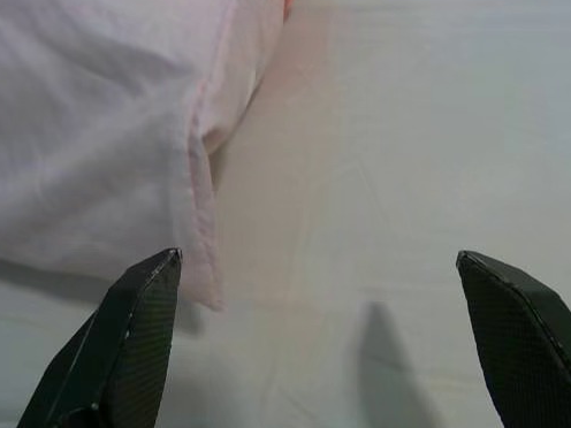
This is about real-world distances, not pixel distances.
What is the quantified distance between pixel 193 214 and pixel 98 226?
0.034 m

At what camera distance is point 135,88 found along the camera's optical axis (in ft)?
0.386

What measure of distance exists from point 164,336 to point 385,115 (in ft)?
0.495

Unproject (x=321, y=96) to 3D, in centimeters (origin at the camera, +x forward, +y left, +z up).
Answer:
(22.0, -1.8, 5.9)

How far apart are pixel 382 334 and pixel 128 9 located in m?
0.124

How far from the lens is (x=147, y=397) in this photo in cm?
8.4

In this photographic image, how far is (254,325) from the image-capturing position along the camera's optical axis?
0.160 metres

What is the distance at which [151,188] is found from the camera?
4.75 inches

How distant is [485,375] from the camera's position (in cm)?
9.6

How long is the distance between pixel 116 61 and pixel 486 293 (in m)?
0.106

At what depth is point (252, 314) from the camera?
0.162 metres

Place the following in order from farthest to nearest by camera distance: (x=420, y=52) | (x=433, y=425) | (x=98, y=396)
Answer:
(x=420, y=52) → (x=433, y=425) → (x=98, y=396)

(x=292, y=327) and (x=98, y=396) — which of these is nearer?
(x=98, y=396)

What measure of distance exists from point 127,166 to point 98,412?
7.1 centimetres

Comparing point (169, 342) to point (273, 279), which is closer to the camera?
point (169, 342)

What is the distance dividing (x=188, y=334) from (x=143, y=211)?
5.8 centimetres

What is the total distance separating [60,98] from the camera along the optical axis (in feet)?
0.406

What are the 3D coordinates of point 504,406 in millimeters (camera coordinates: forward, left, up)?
(87, -42, -37)

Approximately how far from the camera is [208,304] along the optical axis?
13.4 centimetres

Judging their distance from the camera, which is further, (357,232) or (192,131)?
(357,232)

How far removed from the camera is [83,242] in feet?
0.445

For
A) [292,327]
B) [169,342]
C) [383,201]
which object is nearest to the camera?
[169,342]

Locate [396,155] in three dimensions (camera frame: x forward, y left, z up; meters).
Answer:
(0.192, -0.048, 0.025)
